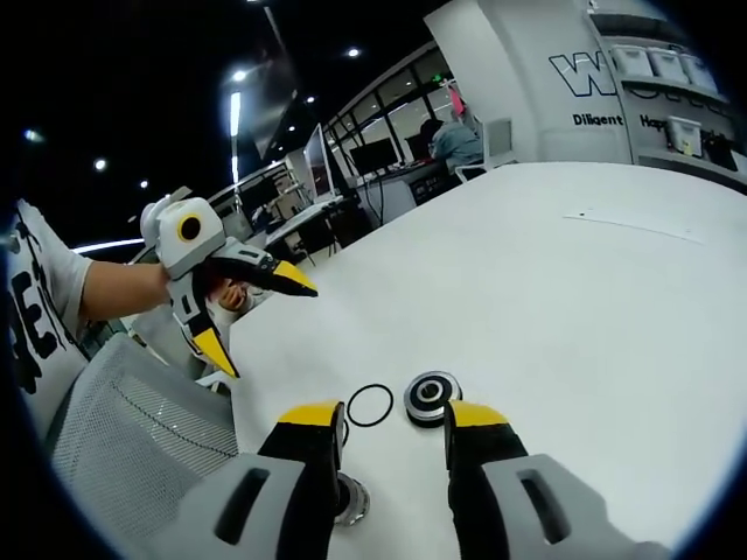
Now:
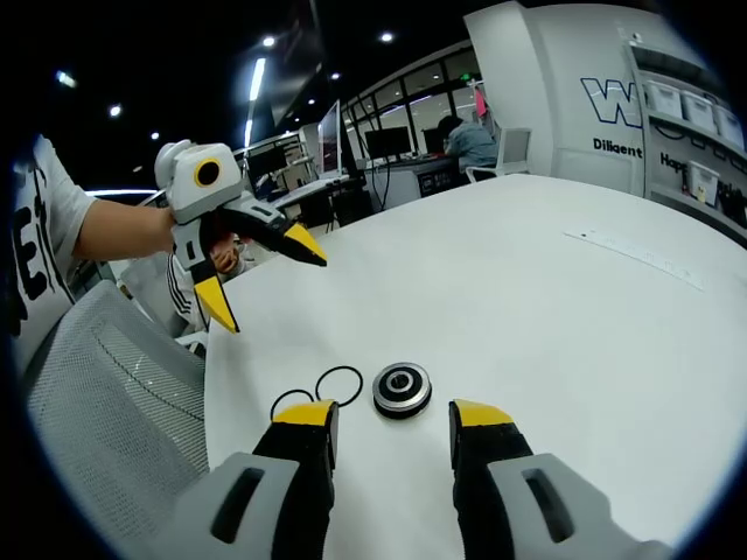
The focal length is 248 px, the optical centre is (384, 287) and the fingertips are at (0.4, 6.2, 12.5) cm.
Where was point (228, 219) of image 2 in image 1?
[219, 266]
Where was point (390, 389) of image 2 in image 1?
[421, 399]
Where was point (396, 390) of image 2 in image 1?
[427, 399]
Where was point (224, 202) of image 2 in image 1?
[211, 252]
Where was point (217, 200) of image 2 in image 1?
[204, 251]
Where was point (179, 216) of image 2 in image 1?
[171, 272]
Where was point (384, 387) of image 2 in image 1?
[415, 399]
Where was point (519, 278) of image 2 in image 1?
[527, 269]
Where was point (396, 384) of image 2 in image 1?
[426, 394]
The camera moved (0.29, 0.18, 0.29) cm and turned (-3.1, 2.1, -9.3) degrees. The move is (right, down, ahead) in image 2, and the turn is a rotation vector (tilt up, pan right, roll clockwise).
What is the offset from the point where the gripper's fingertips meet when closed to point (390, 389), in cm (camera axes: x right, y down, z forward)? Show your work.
In image 1: (421, 399)
Lens distortion: small
Without the rotation = (421, 399) rotated by (3.1, -2.1, 9.3) degrees = (394, 387)
Parallax in x = 394 − 390 = 4 px, too small to triangulate
Depth ≈ 16.0 cm
Right of the camera ≈ 0.4 cm
Down from the camera ≈ 7.0 cm
From the fingertips = (right, down, depth) − fingertips = (0.4, 7.0, 16.0) − (0.4, 6.2, 12.5) = (0.0, 0.8, 3.5) cm
Would the fingertips close on that exact spot? no
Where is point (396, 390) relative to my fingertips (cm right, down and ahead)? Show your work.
In image 1: (427, 399)
Lens distortion: small
Without the rotation = (427, 399) rotated by (3.1, -2.1, 9.3) degrees = (400, 387)
Parallax in x = 400 − 396 = 4 px, too small to triangulate
Depth ≈ 15.9 cm
Right of the camera ≈ 0.8 cm
Down from the camera ≈ 7.0 cm
From the fingertips = (right, down, depth) − fingertips = (0.8, 7.0, 15.9) − (0.4, 6.2, 12.5) = (0.4, 0.8, 3.4) cm
Would the fingertips close on that exact spot? no
